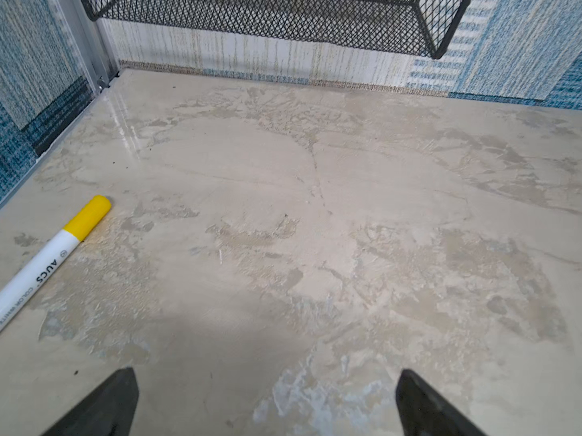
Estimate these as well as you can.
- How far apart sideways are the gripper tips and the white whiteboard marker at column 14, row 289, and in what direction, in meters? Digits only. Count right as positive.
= -0.157
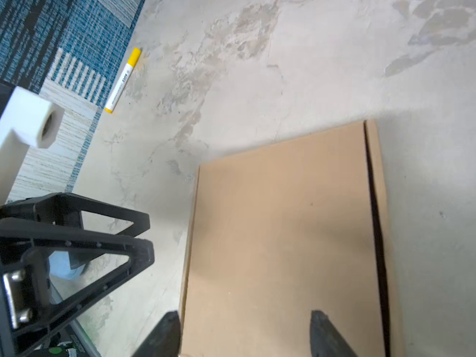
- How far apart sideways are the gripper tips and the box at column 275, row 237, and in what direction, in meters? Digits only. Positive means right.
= 0.021
